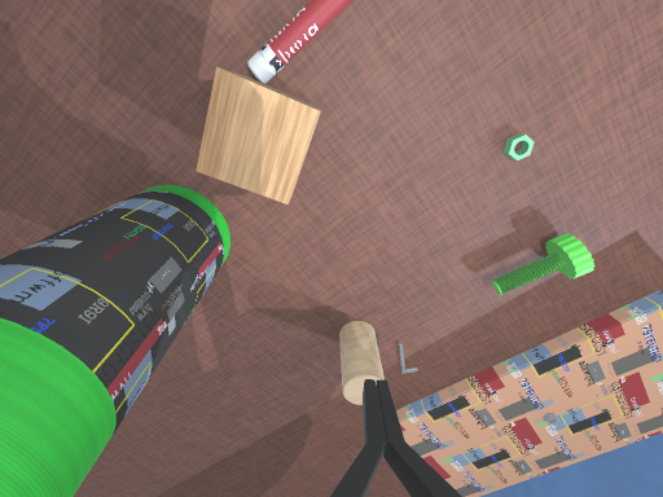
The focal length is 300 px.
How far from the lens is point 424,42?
159mm

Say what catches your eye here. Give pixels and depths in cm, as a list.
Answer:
- bolt [561, 258]: 19.7 cm
- cube [255, 136]: 13.6 cm
- hex key [403, 361]: 25.6 cm
- bottle [95, 329]: 9.3 cm
- cylinder [359, 359]: 20.4 cm
- nut [523, 150]: 18.1 cm

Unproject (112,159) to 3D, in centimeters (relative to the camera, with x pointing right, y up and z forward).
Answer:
(-13.4, 5.4, 18.4)

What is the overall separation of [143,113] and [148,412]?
26.7 centimetres

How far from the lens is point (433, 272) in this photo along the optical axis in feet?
0.727

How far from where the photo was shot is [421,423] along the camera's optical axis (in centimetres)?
28.0

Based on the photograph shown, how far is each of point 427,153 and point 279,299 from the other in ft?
0.482

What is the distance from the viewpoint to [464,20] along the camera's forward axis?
15.5 centimetres

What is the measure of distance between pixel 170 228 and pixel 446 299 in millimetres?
195

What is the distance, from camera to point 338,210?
200mm

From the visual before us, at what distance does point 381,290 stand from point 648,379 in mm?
249

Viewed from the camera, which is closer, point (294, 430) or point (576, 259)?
point (576, 259)

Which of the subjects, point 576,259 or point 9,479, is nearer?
point 9,479

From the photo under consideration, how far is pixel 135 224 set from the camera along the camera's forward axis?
0.448ft

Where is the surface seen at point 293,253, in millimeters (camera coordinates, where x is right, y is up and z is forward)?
(-27, -3, 213)

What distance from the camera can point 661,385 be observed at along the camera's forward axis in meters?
0.261

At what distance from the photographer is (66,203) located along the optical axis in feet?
0.641

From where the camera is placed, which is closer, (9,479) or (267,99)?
(9,479)
